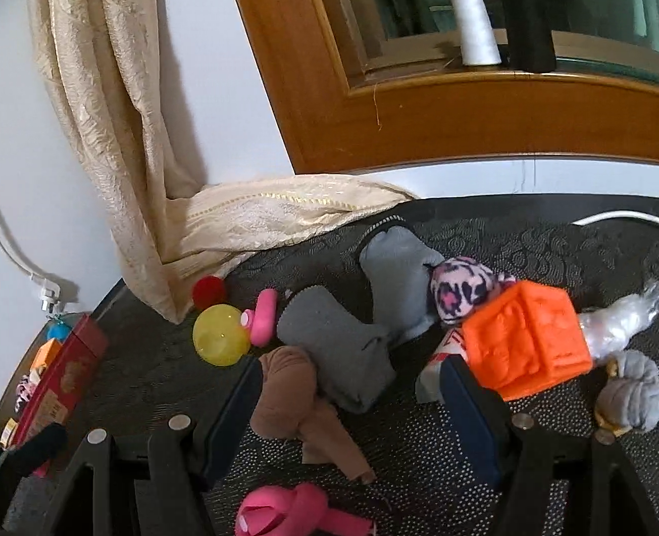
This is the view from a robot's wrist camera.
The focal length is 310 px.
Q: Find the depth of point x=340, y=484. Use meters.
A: 0.16 m
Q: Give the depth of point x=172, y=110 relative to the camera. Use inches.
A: 17 in
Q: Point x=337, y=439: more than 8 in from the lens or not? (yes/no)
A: No
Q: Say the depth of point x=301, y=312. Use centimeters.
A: 22 cm
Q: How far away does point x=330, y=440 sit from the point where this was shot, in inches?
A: 6 in
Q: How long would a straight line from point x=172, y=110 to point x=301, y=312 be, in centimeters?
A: 44 cm
